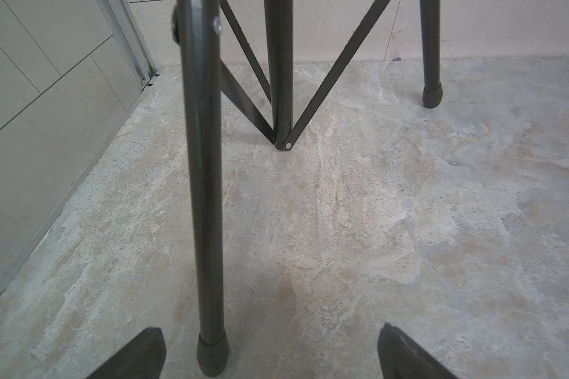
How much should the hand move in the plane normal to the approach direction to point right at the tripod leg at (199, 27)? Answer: left 2.1 centimeters; up 10.0 centimeters
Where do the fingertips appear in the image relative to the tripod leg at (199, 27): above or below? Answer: below
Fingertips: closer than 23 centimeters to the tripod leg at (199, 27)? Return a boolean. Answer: true
